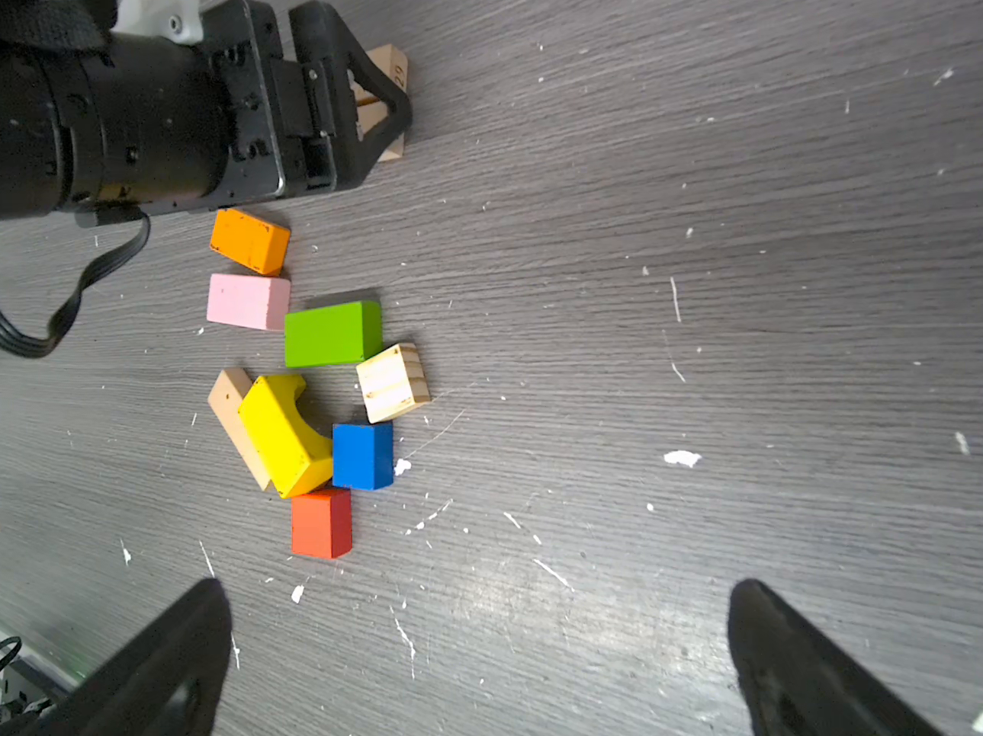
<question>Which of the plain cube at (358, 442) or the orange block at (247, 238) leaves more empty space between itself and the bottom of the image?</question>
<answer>The orange block.</answer>
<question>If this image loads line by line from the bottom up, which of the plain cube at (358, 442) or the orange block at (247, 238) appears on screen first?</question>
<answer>The plain cube.</answer>
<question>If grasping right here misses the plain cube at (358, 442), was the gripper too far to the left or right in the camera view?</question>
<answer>Right.</answer>
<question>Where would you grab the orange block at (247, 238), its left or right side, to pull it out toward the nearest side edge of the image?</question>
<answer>Left.</answer>
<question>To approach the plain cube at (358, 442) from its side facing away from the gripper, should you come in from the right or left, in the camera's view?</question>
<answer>Left.</answer>
